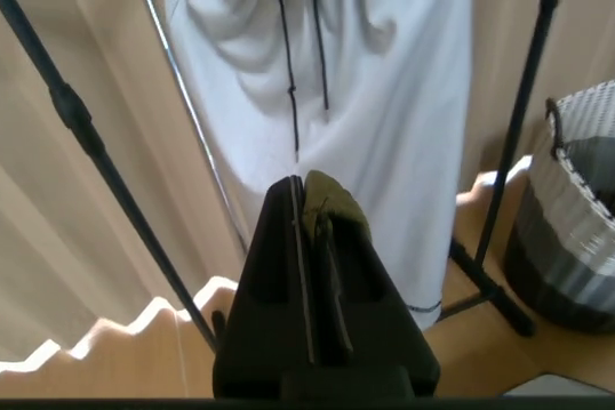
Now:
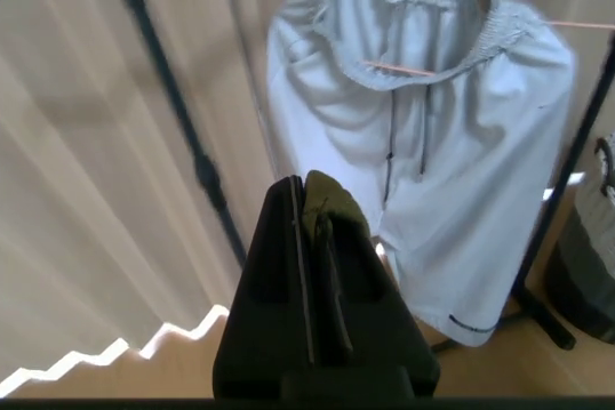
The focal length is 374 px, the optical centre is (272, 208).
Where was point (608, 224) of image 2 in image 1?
[560, 190]
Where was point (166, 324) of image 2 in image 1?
[101, 320]
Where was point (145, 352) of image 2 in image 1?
[77, 352]
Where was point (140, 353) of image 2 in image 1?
[71, 354]
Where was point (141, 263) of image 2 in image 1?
[62, 247]
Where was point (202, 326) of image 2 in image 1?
[141, 319]
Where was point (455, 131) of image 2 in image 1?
[351, 45]
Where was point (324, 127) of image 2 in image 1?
[234, 73]
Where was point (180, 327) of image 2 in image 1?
[115, 321]
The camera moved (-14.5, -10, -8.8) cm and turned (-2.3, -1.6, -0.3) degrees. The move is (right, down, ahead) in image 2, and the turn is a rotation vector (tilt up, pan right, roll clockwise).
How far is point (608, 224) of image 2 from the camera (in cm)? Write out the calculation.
Match in image 1: (560, 190)
Lens distortion: too large to triangulate
Depth by eye ≈ 82.2 cm
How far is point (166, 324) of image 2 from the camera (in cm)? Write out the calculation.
Match in image 1: (101, 320)
Lens distortion: small
Corrected for the turn = (101, 320) rotated by (2.3, 1.6, 0.3) degrees = (115, 302)
Parallax in x = 115 − 166 = -51 px
Pixels from centre = 115 − 272 = -157 px
Depth = (focal length × move right − pixels from centre × move ahead) / parallax = (374 × (-14.5) − (-157) × (-8.8)) / (-51) = (-5423 − 1381.6) / (-51) = -6804.6 / (-51) = 133.4 cm
